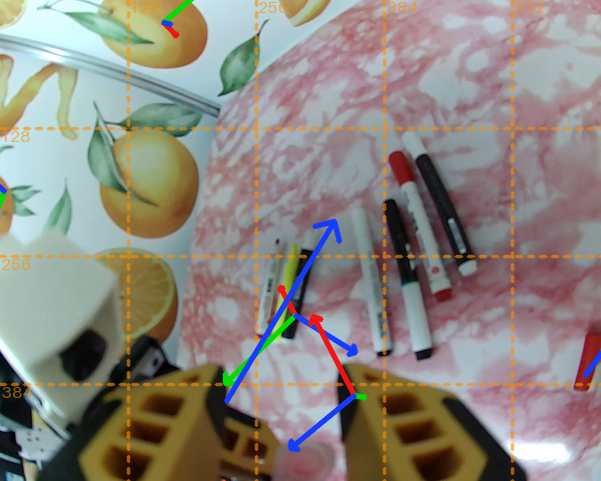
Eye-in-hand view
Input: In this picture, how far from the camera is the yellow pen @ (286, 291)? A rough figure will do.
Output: About 36 cm from the camera.
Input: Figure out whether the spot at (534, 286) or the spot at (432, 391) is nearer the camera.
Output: That would be the spot at (432, 391).
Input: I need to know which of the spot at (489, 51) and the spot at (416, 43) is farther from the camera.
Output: Looks like the spot at (416, 43).
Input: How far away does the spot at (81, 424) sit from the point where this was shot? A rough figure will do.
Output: The camera is 5 cm from the spot at (81, 424).
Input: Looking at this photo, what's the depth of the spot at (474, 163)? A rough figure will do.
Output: Roughly 22 cm.
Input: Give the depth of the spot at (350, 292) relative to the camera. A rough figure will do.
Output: Around 30 cm.
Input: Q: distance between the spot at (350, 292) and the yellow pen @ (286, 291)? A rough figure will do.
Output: About 9 cm.
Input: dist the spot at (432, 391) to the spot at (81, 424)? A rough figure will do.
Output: approx 8 cm
